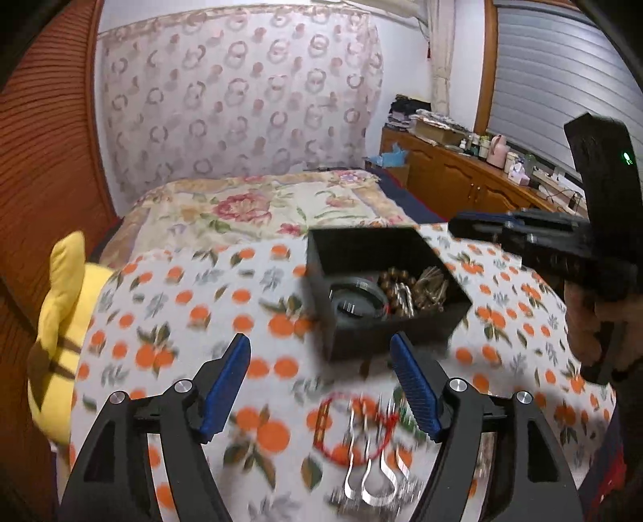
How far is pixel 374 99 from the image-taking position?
1745 mm

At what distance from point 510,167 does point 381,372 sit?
1.727 m

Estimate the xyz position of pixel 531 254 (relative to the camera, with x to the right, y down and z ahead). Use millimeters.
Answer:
(125, -11, 107)

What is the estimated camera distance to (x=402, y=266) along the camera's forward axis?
0.297 m

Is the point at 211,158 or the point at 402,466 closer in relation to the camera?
the point at 402,466

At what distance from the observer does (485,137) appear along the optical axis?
137.6cm

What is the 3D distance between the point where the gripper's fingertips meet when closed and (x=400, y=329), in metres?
0.083

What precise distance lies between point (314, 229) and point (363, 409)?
0.177 m

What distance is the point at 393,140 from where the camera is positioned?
6.265ft

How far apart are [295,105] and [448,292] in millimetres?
1997

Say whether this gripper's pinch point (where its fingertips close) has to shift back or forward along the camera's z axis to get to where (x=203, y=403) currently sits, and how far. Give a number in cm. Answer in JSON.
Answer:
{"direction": "back", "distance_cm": 6.3}

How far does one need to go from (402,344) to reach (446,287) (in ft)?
0.484

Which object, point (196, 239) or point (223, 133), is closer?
point (196, 239)

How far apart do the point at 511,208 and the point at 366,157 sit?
1359mm

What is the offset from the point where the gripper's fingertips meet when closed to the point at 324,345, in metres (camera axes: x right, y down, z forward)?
(0.003, 0.028, 0.080)

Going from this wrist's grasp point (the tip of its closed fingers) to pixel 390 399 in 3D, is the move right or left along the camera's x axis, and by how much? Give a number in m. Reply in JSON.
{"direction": "right", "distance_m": 0.056}

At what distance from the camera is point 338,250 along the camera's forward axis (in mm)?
273

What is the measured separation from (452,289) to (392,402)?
0.119 meters

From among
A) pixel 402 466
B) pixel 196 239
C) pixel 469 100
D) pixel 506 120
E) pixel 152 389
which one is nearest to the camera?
pixel 402 466

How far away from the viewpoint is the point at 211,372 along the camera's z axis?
8.3 cm

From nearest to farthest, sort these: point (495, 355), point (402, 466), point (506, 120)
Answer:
point (402, 466)
point (495, 355)
point (506, 120)

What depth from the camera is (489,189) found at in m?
1.182

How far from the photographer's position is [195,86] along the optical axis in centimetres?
125.8

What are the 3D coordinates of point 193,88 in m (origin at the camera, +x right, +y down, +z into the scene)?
(-0.949, -1.372, 1.267)

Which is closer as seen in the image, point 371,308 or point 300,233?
point 371,308

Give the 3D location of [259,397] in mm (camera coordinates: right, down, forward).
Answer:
(-49, 98, 173)

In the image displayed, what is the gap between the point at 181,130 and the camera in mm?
1439
